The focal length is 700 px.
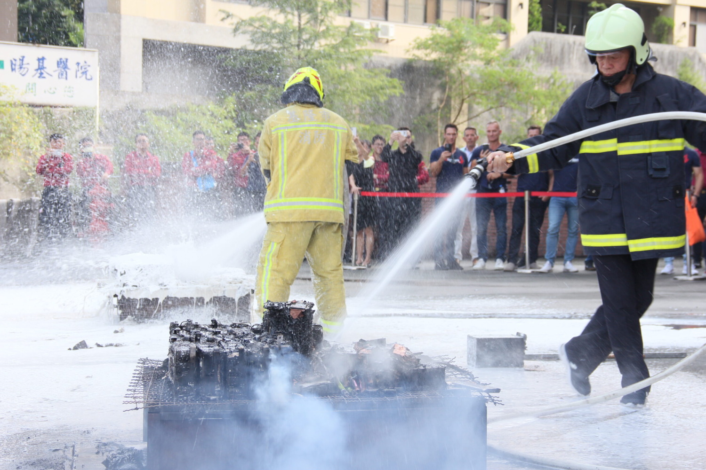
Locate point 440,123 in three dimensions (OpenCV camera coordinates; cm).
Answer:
(297, -378, 2375)

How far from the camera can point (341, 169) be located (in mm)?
4660

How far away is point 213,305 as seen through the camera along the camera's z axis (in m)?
5.98

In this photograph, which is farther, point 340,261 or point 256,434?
point 340,261

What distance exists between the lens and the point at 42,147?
1530 centimetres

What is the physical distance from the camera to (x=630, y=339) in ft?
11.5

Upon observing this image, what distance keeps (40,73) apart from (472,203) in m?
9.17

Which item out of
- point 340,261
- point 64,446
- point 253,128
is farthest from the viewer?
point 253,128

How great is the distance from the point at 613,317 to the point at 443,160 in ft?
23.1

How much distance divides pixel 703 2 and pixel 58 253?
2966 centimetres

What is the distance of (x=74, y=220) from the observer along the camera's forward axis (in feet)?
36.4

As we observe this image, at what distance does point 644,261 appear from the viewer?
3.48 meters

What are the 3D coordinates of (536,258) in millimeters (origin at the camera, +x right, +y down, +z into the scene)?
(2806, 357, 10742)

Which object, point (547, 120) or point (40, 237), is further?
point (547, 120)

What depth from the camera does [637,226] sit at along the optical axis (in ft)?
11.0

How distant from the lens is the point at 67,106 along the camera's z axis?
47.6 feet

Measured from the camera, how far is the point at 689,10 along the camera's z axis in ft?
99.0

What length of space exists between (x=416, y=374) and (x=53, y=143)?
900 centimetres

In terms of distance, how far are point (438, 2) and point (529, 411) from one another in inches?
1013

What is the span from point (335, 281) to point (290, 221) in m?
0.56

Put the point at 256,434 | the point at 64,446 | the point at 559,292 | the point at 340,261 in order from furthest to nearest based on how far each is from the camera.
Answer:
the point at 559,292 > the point at 340,261 > the point at 64,446 > the point at 256,434

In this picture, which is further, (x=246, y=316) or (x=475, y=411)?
(x=246, y=316)

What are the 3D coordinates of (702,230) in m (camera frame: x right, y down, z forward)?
(4.82, -0.06, 9.68)
